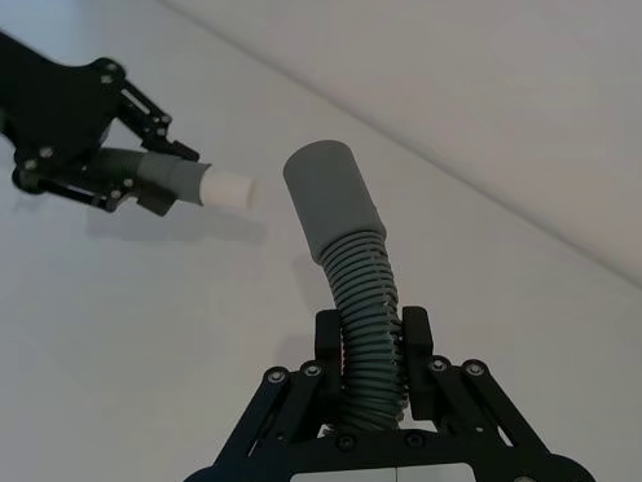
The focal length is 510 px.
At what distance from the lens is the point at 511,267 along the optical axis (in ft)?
1.308

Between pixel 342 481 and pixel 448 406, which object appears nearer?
pixel 342 481

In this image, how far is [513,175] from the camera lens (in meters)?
0.464

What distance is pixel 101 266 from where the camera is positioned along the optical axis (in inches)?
14.17

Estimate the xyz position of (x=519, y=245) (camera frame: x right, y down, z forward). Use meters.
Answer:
(0.167, 0.004, 0.418)

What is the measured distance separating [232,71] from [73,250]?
27.3 cm

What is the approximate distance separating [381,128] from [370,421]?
417 mm

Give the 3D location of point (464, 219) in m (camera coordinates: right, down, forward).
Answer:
(0.123, -0.018, 0.432)

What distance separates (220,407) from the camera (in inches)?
11.79

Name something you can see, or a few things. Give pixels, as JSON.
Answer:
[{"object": "socket", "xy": [330, 201]}]

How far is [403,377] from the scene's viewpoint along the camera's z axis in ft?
0.507

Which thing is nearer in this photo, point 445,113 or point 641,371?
point 641,371

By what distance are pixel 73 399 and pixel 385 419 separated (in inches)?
8.63

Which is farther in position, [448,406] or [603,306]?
[603,306]

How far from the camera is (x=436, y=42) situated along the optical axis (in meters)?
0.430

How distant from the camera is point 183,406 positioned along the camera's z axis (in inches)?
11.77

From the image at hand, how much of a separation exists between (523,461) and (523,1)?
0.359 m

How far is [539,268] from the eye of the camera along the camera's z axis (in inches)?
15.78
